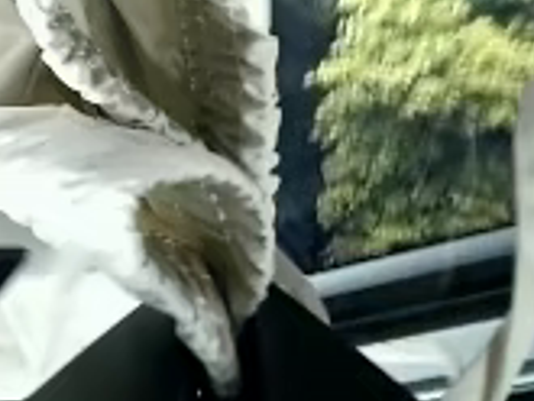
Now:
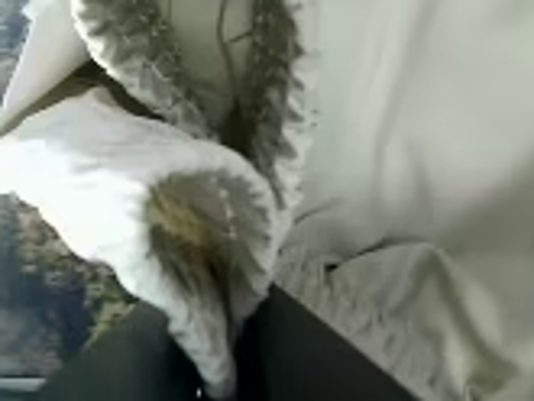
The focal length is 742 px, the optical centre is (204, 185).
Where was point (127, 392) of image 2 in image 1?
on the gripper
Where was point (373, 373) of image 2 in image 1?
on the gripper
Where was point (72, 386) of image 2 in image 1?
on the gripper
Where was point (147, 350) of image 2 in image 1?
on the gripper
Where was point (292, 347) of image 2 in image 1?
on the gripper
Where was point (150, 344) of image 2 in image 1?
on the gripper
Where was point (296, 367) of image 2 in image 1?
on the gripper
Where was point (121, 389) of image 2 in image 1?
on the gripper
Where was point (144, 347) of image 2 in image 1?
on the gripper
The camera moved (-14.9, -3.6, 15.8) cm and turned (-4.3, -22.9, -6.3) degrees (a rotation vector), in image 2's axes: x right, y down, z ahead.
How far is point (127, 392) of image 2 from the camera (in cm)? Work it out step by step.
Match in image 1: it moves with the camera, so can't triangulate
Depth ≈ 10.4 cm
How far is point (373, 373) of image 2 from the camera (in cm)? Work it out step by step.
Match in image 1: it moves with the camera, so can't triangulate
Depth ≈ 10.9 cm
